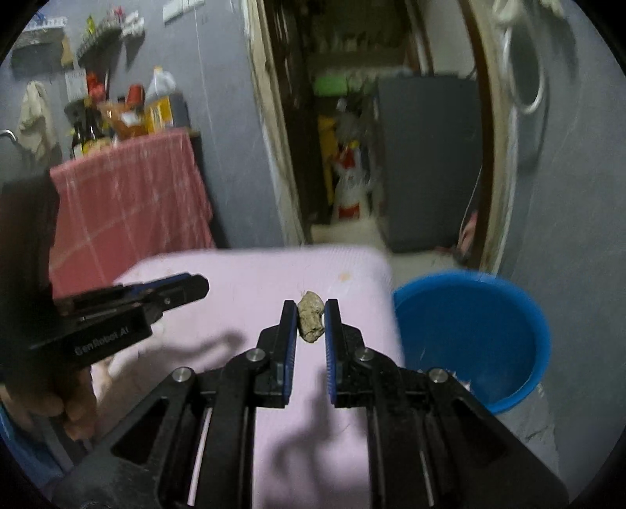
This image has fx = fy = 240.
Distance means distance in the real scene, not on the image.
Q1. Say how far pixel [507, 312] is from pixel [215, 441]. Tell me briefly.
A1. It comes to 42.7 cm.

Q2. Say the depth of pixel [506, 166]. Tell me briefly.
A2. Maybe 52.0 cm.

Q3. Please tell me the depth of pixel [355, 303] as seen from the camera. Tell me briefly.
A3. The depth is 22.3 cm.

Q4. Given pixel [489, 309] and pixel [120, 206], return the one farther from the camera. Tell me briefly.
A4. Pixel [120, 206], by depth.

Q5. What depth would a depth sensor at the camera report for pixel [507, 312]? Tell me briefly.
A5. 28.1 cm, roughly.

